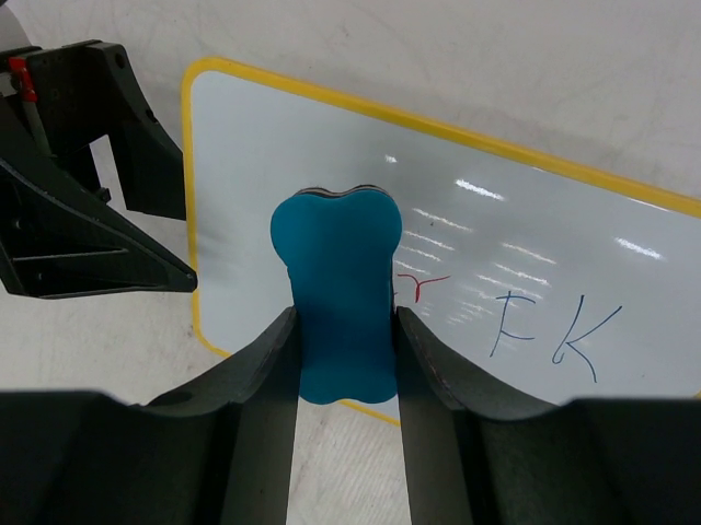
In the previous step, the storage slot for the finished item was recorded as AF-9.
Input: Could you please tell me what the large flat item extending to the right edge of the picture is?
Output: It is a whiteboard with a yellow border.
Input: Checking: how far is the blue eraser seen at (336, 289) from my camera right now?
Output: Roughly 5.4 inches.
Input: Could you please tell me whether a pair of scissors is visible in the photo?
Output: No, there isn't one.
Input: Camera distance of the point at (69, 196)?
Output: Roughly 7.4 inches.
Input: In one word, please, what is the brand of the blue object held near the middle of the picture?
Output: Unknown
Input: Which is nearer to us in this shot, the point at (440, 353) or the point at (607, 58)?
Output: The point at (440, 353).
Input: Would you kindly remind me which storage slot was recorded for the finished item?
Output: The recorded storage slot was AF-9.
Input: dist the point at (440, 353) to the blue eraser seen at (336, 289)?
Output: Roughly 1.8 inches.
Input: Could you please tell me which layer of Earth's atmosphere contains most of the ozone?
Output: The stratosphere.
